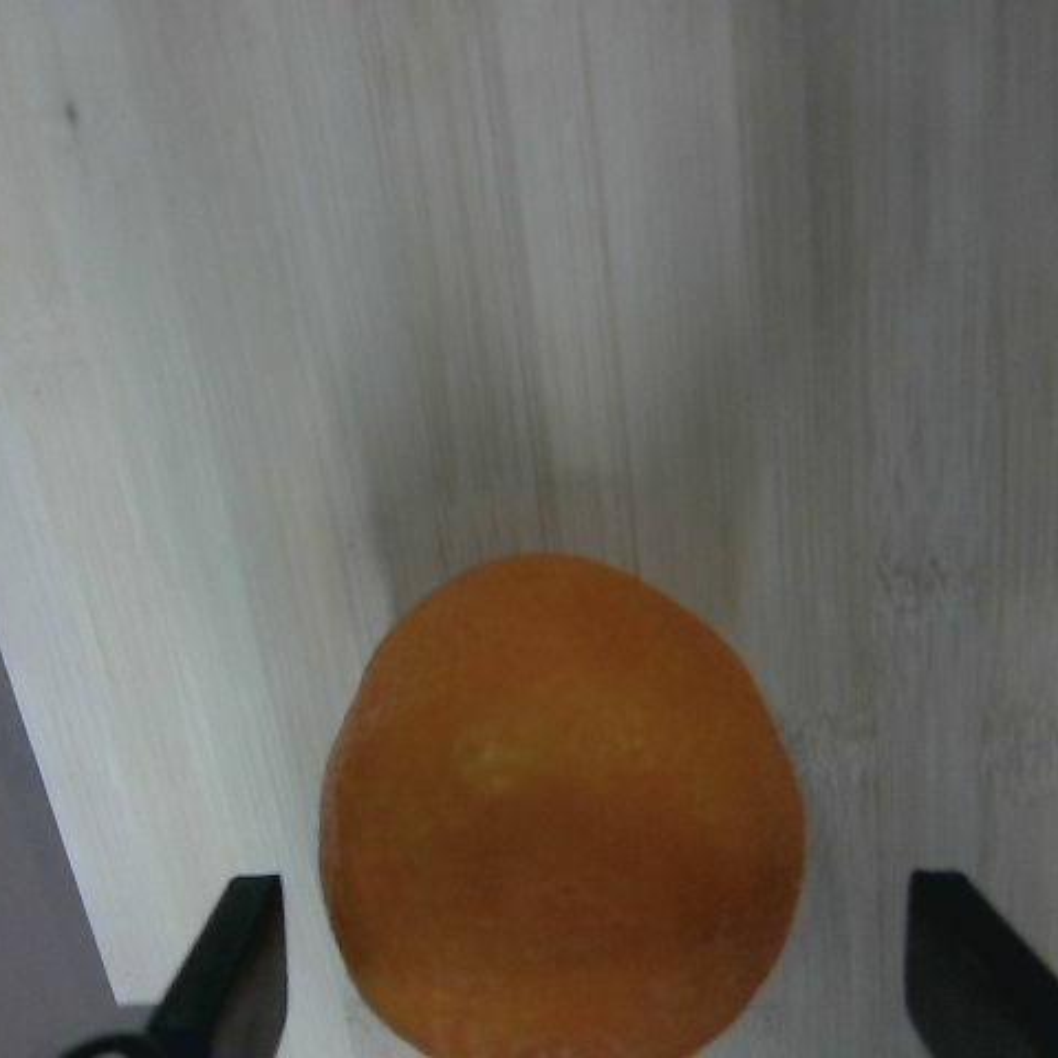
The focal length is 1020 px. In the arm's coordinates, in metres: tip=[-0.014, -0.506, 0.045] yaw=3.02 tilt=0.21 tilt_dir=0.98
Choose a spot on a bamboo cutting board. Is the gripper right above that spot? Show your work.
Bamboo cutting board: at (309, 307)
Spot straight below the gripper: (587, 899)
Gap right in the image ≈ -0.049 m
Gap up in the image ≈ 0.089 m
Image right, in the arm's axes = (cos(yaw), sin(yaw)) = (cos(3.02), sin(3.02)) = (-0.993, 0.121)
Image up, in the arm's axes = (-sin(yaw), cos(yaw)) = (-0.121, -0.993)
Move = gap right · image right + gap up · image up = -0.049 · (-0.993, 0.121) + 0.089 · (-0.121, -0.993) = (0.038, -0.094) m
Target = tip + move = (-0.014, -0.506) + (0.038, -0.094) = (0.024, -0.600) m
Distance to move = √(0.038² + (-0.094)²) = 0.101 m
Lined up (within 0.02 m)? 0.101 ≥ 0.02, so no
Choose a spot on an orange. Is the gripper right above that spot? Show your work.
Orange: at (563, 803)
Spot straight below the gripper: (587, 899)
Gap right in the image ≈ -0.003 m
Gap up in the image ≈ 0.033 m
Image right, in the arm's axes = (cos(yaw), sin(yaw)) = (cos(3.02), sin(3.02)) = (-0.993, 0.121)
Image up, in the arm's axes = (-sin(yaw), cos(yaw)) = (-0.121, -0.993)
Move = gap right · image right + gap up · image up = -0.003 · (-0.993, 0.121) + 0.033 · (-0.121, -0.993) = (-0.001, -0.033) m
Target = tip + move = (-0.014, -0.506) + (-0.001, -0.033) = (-0.015, -0.539) m
Distance to move = √((-0.001)² + (-0.033)²) = 0.033 m
Lined up (within 0.02 m)? 0.033 ≥ 0.02, so no
